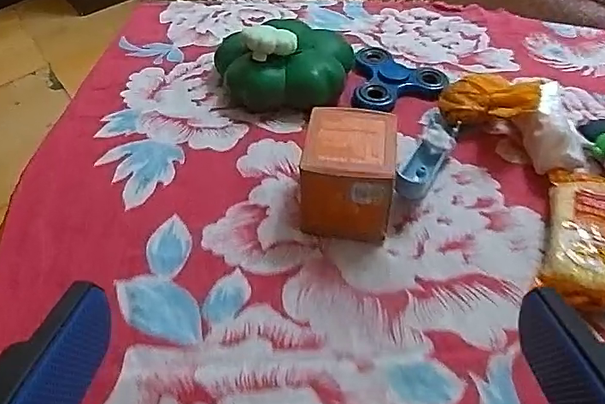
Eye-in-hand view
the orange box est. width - 0.04 metres
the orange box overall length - 0.06 metres
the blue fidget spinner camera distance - 0.36 metres
